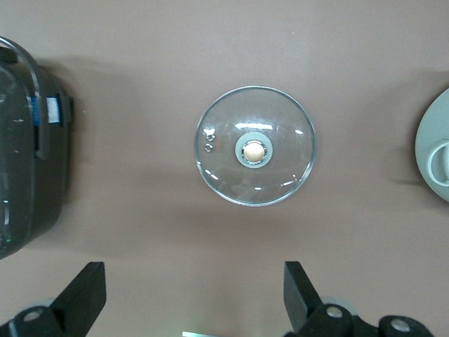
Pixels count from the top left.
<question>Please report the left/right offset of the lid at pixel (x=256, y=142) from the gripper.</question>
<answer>Should be 89 mm to the right.</answer>
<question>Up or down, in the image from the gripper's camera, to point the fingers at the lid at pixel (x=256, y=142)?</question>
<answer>Go up to aim at the lid at pixel (x=256, y=142).</answer>
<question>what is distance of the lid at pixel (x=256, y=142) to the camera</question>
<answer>576 mm from the camera.</answer>
